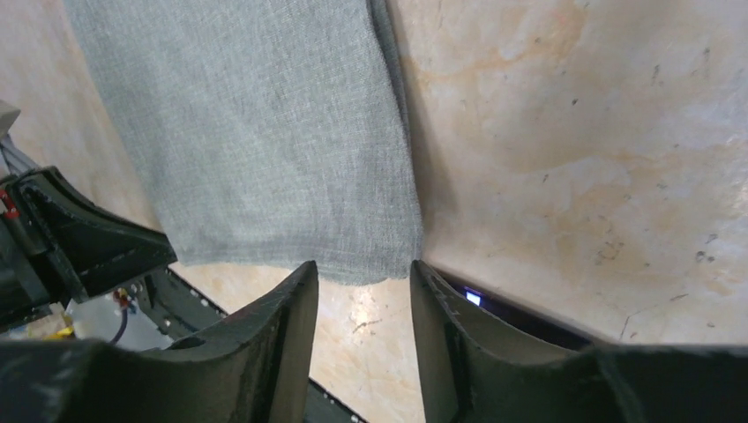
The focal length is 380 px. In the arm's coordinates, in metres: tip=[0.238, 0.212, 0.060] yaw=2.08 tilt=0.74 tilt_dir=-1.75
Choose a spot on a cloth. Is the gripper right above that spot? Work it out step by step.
Cloth: at (253, 97)
Spot straight below the gripper: (396, 242)
Offset right in the picture: about -0.087 m
Offset up in the picture: about 0.054 m
Picture right, in the arm's axes = (cos(yaw), sin(yaw)) = (cos(2.08), sin(2.08)) = (-0.487, 0.873)
Picture up, in the arm's axes = (-sin(yaw), cos(yaw)) = (-0.873, -0.487)
Move = offset right * picture right + offset up * picture up = -0.087 * (-0.487, 0.873) + 0.054 * (-0.873, -0.487) = (-0.005, -0.102) m
Goal = tip + move = (0.238, 0.212) + (-0.005, -0.102) = (0.233, 0.110) m
Length of the move = sqrt((-0.005)^2 + (-0.102)^2) = 0.102 m
Lined up (within 0.02 m)? 0.102 >= 0.02, so no
